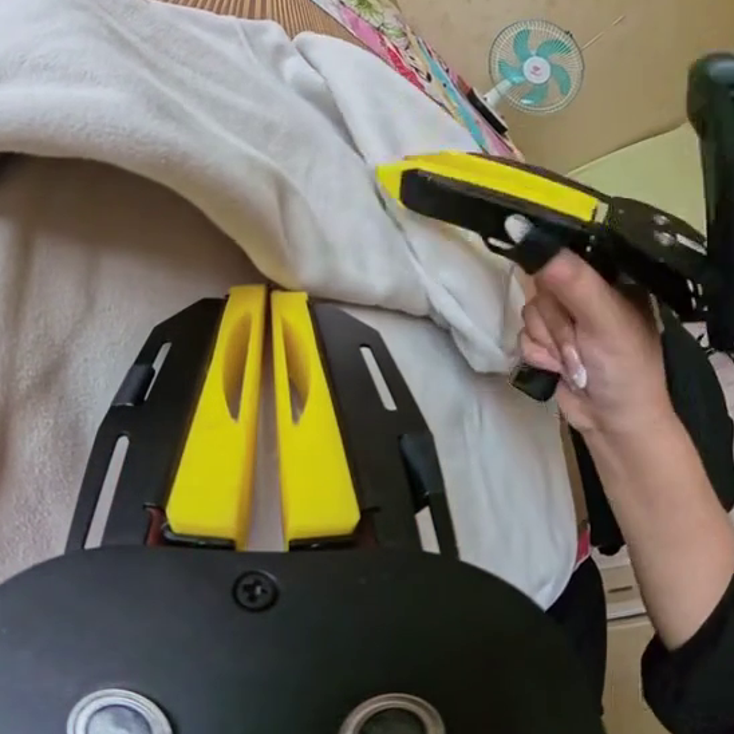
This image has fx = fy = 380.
What's the range from the camera to the spot at [587, 121]?
(A) 146.5 cm
(B) 295.4 cm
A
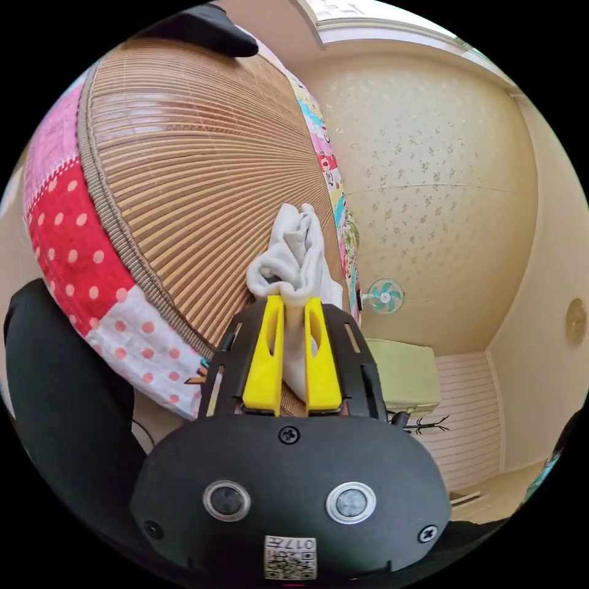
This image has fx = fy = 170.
What's the range from the camera to the spot at [435, 289]?
(A) 36.8 cm
(B) 18.0 cm
(C) 75.4 cm
(D) 154.4 cm
D
